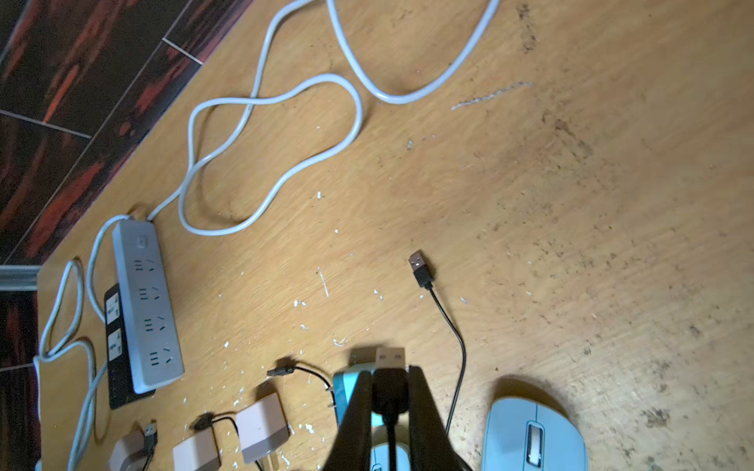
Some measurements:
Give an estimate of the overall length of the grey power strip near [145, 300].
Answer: 22.8cm
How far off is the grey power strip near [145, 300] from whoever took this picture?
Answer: 35.6cm
